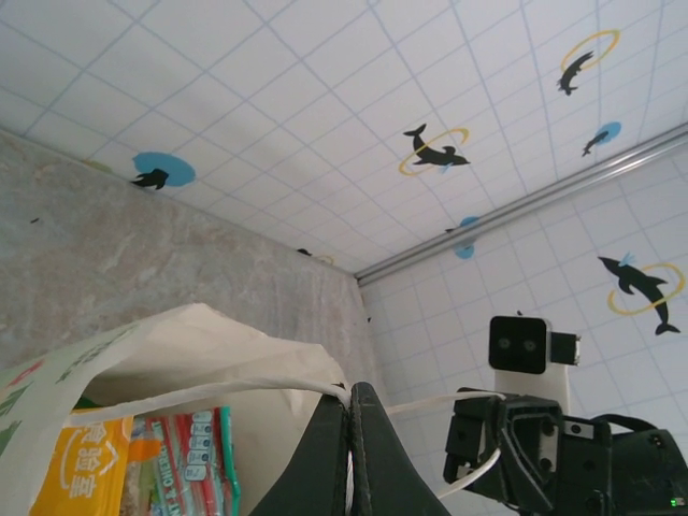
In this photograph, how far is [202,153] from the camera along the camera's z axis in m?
0.57

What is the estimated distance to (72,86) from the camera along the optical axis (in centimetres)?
43.4

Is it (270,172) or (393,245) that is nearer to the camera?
(270,172)

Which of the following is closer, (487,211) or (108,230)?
(108,230)

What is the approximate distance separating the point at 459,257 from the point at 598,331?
1.073ft

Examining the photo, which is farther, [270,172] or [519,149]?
[519,149]

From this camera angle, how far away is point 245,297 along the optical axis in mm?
664

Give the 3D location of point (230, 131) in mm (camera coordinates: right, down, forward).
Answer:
(-146, -167, 547)

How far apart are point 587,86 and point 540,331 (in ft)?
1.71

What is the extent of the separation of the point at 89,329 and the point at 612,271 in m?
0.91

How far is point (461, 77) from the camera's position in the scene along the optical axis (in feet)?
1.85

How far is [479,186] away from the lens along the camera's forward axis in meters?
0.85

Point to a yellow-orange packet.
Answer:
(87, 475)

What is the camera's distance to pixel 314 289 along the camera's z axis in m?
0.86

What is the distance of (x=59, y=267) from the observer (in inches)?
16.83

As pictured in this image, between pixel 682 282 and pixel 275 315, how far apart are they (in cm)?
75.9

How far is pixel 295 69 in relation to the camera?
48.5 centimetres

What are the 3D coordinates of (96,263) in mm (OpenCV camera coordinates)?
(-274, 4, 464)
